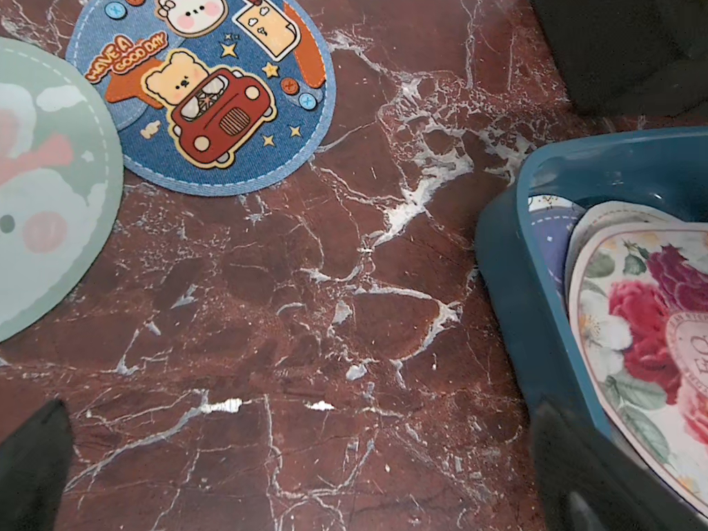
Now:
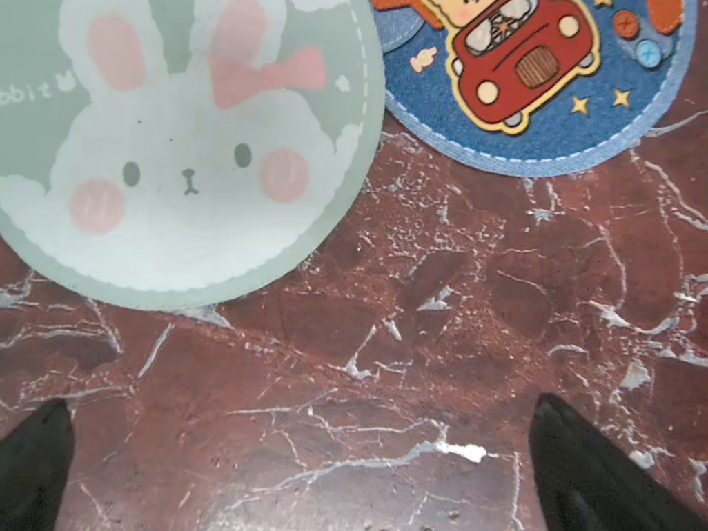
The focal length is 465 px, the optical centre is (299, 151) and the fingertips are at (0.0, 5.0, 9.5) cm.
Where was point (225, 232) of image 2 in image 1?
out of view
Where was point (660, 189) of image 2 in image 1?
[334, 184]
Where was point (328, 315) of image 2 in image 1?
[96, 331]
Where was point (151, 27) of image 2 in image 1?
out of view
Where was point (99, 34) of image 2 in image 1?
out of view
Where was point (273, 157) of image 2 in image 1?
[34, 220]
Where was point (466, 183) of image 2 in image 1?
[196, 207]
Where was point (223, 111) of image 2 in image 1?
out of view
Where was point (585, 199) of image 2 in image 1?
[285, 201]
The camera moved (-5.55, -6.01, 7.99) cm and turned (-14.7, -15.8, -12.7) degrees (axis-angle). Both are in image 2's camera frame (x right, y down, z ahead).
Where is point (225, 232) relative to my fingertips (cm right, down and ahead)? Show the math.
Same point in image 1: out of view, so can't triangulate
Depth by eye ≈ 19.1 cm
Right of the camera ≈ -3.0 cm
Down from the camera ≈ 3.1 cm
Offset = (right, down, depth) - fingertips = (-3.0, 3.1, 19.1) - (0.0, 5.0, 9.5) = (-3.0, -1.9, 9.6) cm
If I closed now, would that point be between the fingertips? no
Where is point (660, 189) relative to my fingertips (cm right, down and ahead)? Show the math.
Same point in image 1: (334, 184)
Lens distortion: small
Corrected for the turn = (334, 184) rotated by (14.7, 15.8, 12.7) degrees = (475, 85)
Parallax in x = 475 - 660 = -185 px
Pixels from centre = 475 - 299 = 176 px
Depth = (focal length · move right - pixels from centre · move ahead) / parallax = (465 · (-5.55) - 176 · 7.99) / (-185) = (-2580.75 - 1406.24) / (-185) = -3986.99 / (-185) = 21.6 cm
Right of the camera = (x - centre x) · depth / focal length = (660 - 299) · 21.6 / 465 = 16.8 cm
Down from the camera = (y - centre y) · depth / focal length = (189 - 151) · 21.6 / 465 = 1.8 cm
Offset = (right, down, depth) - fingertips = (16.8, 1.8, 21.6) - (0.0, 5.0, 9.5) = (16.8, -3.2, 12.1) cm
If I closed now, would that point be between the fingertips? no
